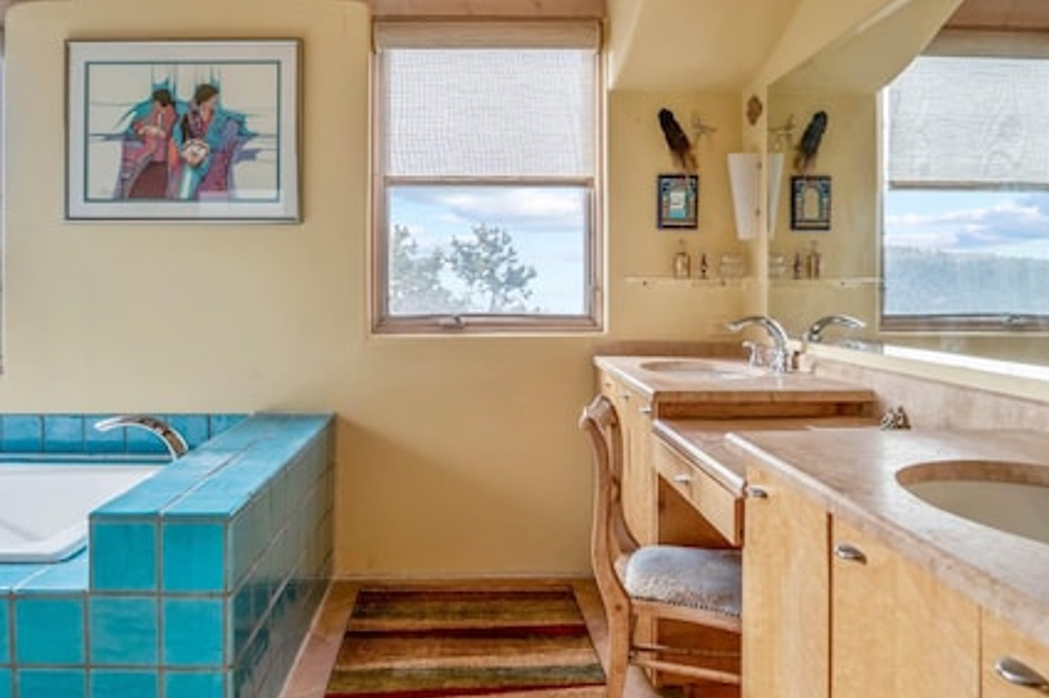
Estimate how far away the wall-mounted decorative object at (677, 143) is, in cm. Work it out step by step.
Opposite edges: (661, 107), (693, 171)
Physical span ≈ 26.7 cm
Apparent span = √((693 - 661)² + (171 - 107)²) = 72 px
Focal length ≈ 720 px
Distance from the camera = focal length × physical span / apparent span = 720 × 26.7 / 72 = 267.0 cm
